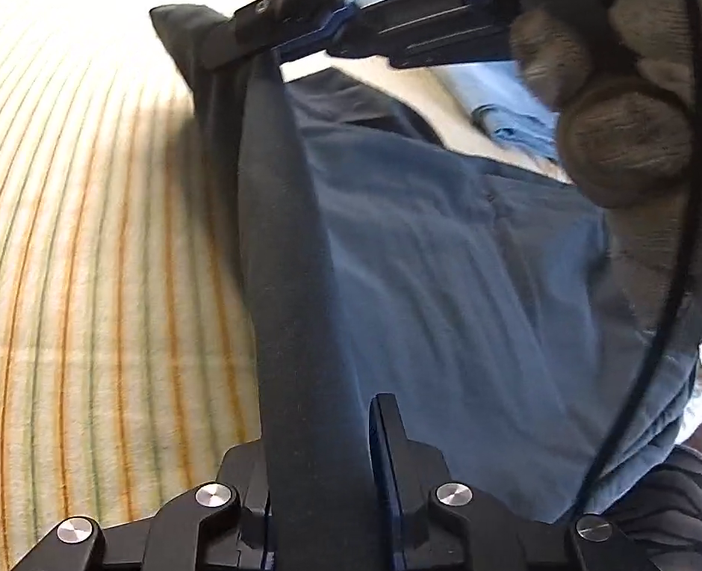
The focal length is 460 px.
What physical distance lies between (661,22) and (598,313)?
0.907ft

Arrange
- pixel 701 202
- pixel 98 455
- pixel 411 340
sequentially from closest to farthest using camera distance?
pixel 701 202 → pixel 98 455 → pixel 411 340

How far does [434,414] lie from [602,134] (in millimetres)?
132

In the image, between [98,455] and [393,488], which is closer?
[393,488]

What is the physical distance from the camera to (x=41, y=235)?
0.482ft

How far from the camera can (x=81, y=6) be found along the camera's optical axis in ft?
0.867

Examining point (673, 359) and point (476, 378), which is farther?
point (673, 359)

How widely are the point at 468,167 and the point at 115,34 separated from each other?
0.266 metres

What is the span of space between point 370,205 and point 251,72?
0.109 m

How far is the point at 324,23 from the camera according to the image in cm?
14.0

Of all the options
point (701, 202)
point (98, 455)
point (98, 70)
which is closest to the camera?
point (701, 202)

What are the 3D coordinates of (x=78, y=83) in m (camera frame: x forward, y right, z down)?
(0.210, -0.155, -0.116)

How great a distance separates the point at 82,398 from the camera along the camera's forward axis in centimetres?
12.2

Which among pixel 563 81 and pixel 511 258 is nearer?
pixel 563 81

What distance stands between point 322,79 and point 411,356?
0.660 ft

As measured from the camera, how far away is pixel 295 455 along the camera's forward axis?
85mm

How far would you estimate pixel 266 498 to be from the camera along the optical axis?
0.080 meters

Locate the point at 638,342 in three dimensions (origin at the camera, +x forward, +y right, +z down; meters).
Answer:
(0.292, 0.214, 0.042)

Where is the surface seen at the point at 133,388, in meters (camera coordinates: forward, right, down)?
(0.134, -0.070, 0.033)

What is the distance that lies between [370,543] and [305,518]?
0.045ft

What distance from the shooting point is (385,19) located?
0.492ft

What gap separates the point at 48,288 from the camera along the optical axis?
0.449ft

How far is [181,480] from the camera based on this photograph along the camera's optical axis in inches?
4.85
